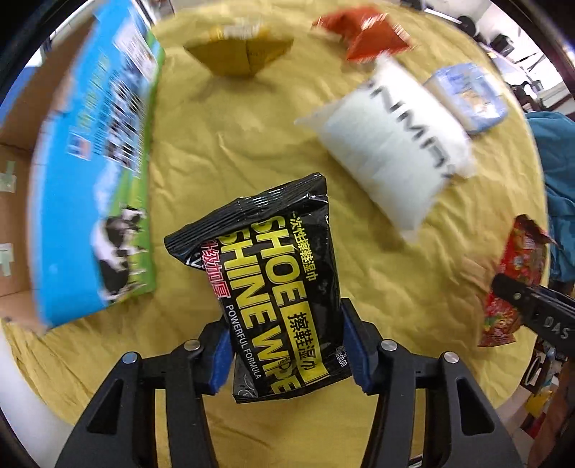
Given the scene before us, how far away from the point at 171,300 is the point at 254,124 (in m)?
0.14

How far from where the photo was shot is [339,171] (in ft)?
0.46

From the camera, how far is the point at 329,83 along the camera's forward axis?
0.14m

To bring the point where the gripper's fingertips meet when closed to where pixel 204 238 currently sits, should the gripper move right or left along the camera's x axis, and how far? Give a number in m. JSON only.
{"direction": "left", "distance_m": 0.036}

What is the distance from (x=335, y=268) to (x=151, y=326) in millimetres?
143

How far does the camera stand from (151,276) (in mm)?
134

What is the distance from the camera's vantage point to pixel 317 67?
0.451ft

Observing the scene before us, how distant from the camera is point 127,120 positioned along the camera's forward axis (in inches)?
4.18

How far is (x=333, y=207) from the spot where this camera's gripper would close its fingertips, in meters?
0.07

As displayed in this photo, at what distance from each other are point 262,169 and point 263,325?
0.325ft

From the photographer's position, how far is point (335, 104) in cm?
10.9

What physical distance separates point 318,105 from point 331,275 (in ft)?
0.41

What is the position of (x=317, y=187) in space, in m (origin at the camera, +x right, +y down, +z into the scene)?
(0.012, -0.025, 0.094)

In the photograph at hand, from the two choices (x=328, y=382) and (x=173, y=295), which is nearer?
(x=328, y=382)

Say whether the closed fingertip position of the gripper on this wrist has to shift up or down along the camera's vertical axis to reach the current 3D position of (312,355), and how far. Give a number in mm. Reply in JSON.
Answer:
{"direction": "down", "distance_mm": 19}

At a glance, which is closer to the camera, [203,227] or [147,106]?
[203,227]

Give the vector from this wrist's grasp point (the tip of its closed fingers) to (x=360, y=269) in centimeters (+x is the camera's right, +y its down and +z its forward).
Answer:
(4.7, -1.8, 0.8)

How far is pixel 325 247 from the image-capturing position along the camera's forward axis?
9.6 centimetres

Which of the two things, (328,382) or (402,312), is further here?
(402,312)

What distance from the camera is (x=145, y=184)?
0.14 m

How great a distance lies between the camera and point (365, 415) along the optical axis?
5.55 inches

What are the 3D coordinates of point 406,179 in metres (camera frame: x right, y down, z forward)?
(0.066, -0.036, 0.109)

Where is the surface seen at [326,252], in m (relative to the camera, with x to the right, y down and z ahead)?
(0.016, 0.004, 0.096)

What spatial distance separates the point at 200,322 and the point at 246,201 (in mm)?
97

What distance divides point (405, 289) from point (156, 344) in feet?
0.63
